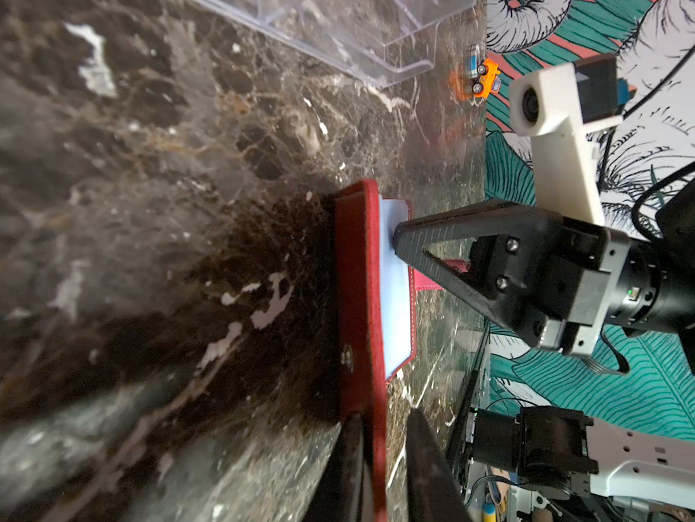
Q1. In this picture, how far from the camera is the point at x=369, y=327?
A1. 0.115 m

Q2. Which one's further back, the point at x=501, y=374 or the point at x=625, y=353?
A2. the point at x=501, y=374

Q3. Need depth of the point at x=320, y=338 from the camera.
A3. 0.142 m

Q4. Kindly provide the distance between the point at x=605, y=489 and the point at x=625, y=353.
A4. 0.368 m

